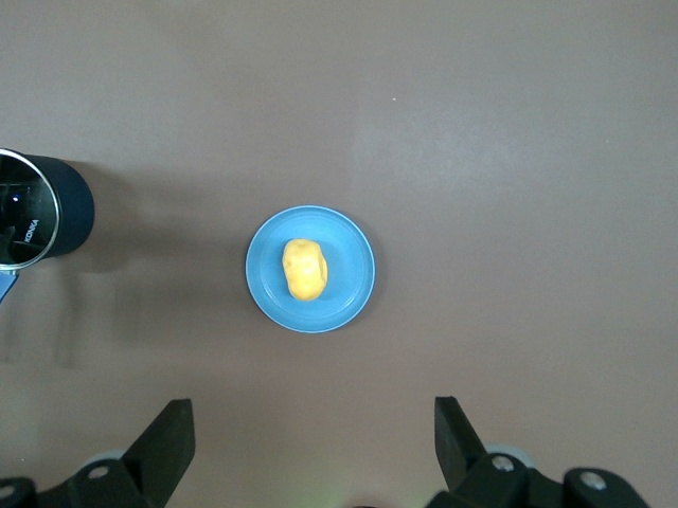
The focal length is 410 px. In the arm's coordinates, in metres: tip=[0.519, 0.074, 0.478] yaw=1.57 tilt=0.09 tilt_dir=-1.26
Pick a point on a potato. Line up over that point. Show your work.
Potato: pixel (304, 269)
Going straight down, the gripper lands at: (358, 250)
Offset right in the image: about -0.078 m
Offset up in the image: about -0.022 m
Image right, in the arm's axes = (cos(yaw), sin(yaw)) = (cos(1.57), sin(1.57)) = (0.001, 1.000)
Image up, in the arm's axes = (-sin(yaw), cos(yaw)) = (-1.000, 0.001)
Move = offset right * image right + offset up * image up = -0.078 * (0.001, 1.000) + (-0.022) * (-1.000, 0.001) = (0.022, -0.078) m
Target = tip + move = (0.519, 0.074) + (0.022, -0.078) = (0.541, -0.004) m
Distance to move = sqrt(0.022^2 + (-0.078)^2) = 0.081 m
Already lined up (within 0.02 m)? 0.081 >= 0.02, so no
